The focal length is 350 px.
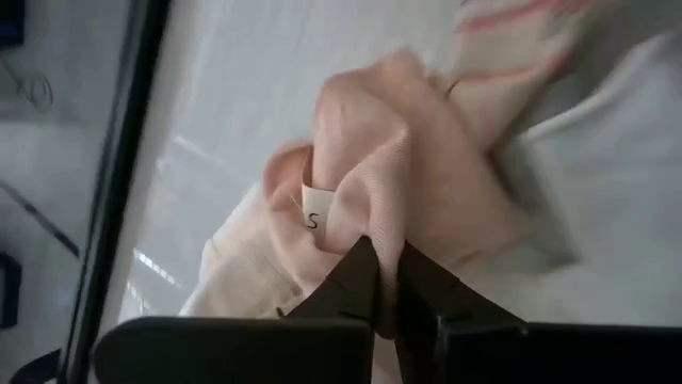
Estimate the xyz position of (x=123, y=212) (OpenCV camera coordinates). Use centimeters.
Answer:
(-18.5, 1.5, 28.6)

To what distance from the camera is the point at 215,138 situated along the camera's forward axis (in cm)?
23.4

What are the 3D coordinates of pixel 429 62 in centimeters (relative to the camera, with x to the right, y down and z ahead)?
(4.1, -6.4, 16.5)

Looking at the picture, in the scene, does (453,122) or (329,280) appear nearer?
(329,280)

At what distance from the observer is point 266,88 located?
0.211 metres

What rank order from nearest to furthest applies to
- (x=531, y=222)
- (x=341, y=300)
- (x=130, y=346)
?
(x=130, y=346) → (x=341, y=300) → (x=531, y=222)

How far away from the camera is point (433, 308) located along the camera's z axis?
0.063m

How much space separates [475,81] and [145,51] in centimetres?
23.9

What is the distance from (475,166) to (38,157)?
8.751 ft

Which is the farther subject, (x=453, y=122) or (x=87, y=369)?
(x=87, y=369)

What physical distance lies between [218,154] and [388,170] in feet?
0.545

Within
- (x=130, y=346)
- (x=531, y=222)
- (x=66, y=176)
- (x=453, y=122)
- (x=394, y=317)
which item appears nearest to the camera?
(x=130, y=346)

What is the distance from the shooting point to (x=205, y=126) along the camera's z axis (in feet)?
0.781

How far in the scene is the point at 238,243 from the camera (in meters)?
0.177

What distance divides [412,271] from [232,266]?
0.118 m

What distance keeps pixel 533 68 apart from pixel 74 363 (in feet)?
1.395

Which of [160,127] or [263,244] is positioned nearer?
[263,244]

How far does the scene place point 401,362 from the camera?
8.6 cm

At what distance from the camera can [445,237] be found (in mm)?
121

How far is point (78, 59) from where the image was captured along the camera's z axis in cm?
172.8

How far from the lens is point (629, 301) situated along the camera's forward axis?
13.5 centimetres

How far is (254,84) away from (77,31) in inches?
83.28

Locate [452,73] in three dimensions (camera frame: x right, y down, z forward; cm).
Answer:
(4.8, -5.4, 15.1)
